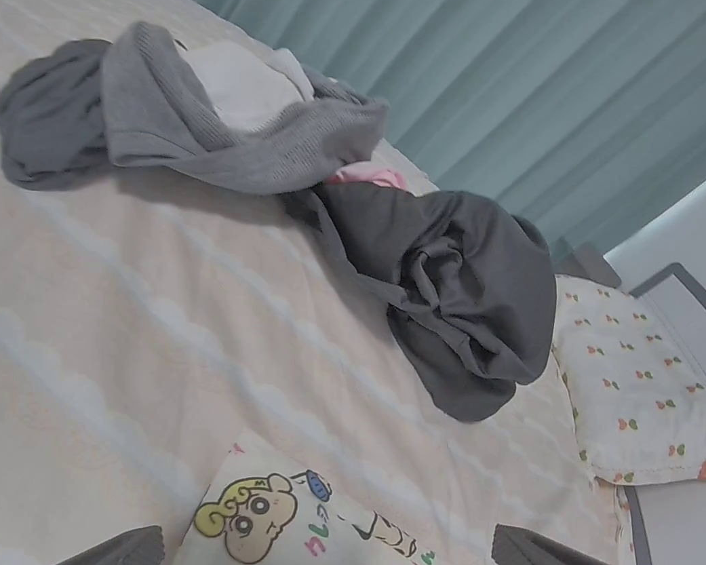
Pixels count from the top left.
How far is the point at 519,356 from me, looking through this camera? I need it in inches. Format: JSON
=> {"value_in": 12}
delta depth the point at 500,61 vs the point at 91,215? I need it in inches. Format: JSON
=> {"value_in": 34}
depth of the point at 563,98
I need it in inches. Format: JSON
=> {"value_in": 43}
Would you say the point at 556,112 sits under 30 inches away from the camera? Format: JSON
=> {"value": false}
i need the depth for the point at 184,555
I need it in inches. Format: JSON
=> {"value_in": 4}
